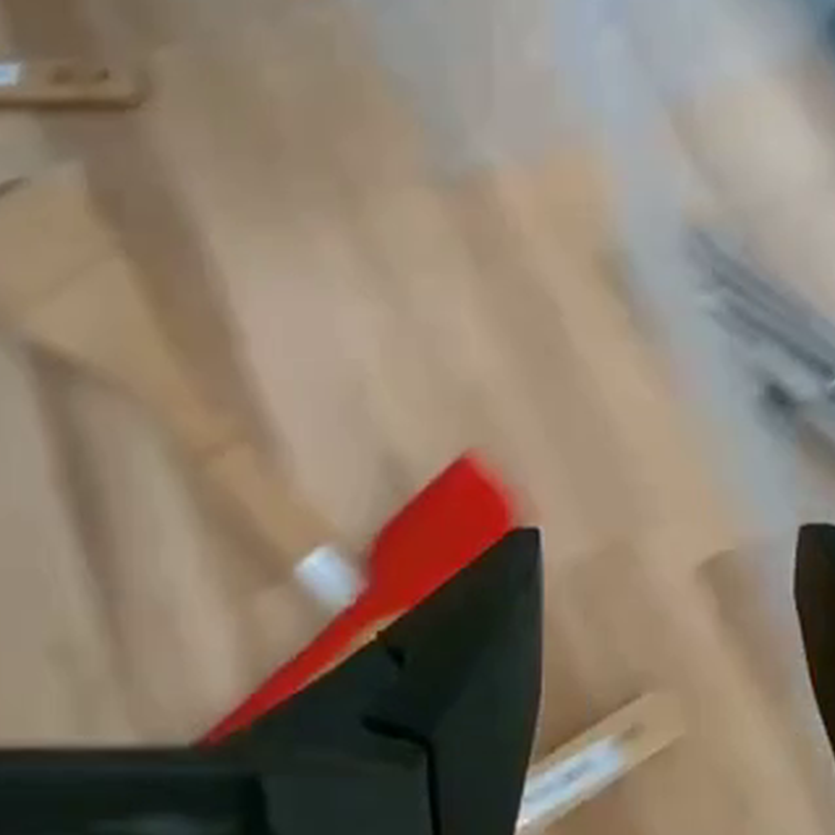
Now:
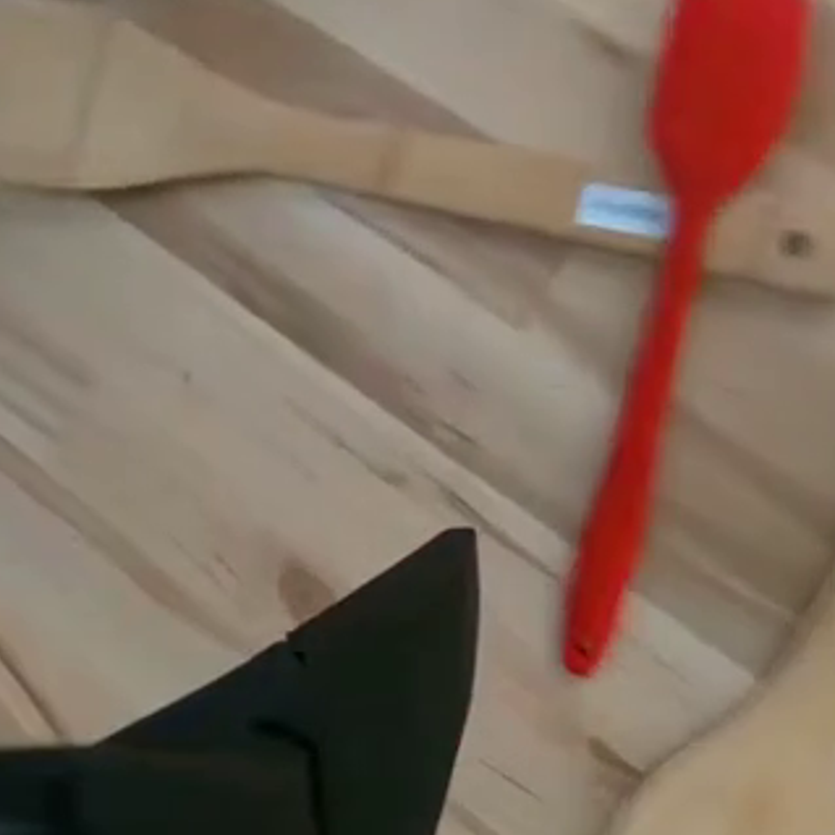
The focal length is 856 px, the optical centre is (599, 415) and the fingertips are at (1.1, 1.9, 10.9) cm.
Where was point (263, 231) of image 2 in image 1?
[110, 438]
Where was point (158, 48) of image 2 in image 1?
[134, 286]
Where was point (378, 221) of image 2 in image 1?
[181, 483]
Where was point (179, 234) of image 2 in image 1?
[54, 404]
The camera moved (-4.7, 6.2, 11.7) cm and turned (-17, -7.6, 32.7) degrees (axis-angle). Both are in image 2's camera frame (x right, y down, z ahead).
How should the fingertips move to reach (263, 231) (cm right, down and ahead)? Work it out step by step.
In image 1: (110, 438)
Lens distortion: small
Without the rotation = (110, 438) rotated by (17, 7.6, -32.7) degrees = (264, 416)
Parallax in y = 416 - 231 = 185 px
Pixels from centre = 416 - 415 = 1 px
Depth = (focal length * move down - pixels from centre * move ahead) / parallax = (856 * 6.2 - 1 * 11.7) / 185 = (5307.2 - 11.7) / 185 = 5295.5 / 185 = 28.6 cm
Right of the camera = (x - centre x) * depth / focal length = (263 - 599) * 28.6 / 856 = -11.2 cm
Down from the camera = (y - centre y) * depth / focal length = (231 - 415) * 28.6 / 856 = -6.1 cm
From the fingertips = (right, down, depth) - fingertips = (-11.2, -6.1, 28.6) - (1.1, 1.9, 10.9) = (-12.3, -8.0, 17.7) cm
Would closing now pinch that exact spot? no
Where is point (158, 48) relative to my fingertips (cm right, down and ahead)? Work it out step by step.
In image 1: (134, 286)
Lens distortion: small
Without the rotation = (134, 286) rotated by (17, 7.6, -32.7) degrees = (186, 285)
Parallax in y = 285 - 48 = 237 px
Pixels from centre = 285 - 415 = -130 px
Depth = (focal length * move down - pixels from centre * move ahead) / parallax = (856 * 6.2 - (-130) * 11.7) / 237 = (5307.2 - (-1521)) / 237 = 6828.2 / 237 = 28.8 cm
Right of the camera ≈ -15.0 cm
Down from the camera ≈ -12.5 cm
From the fingertips = (right, down, depth) - fingertips = (-15.0, -12.5, 28.8) - (1.1, 1.9, 10.9) = (-16.1, -14.4, 17.9) cm
Would closing now pinch that exact spot? no
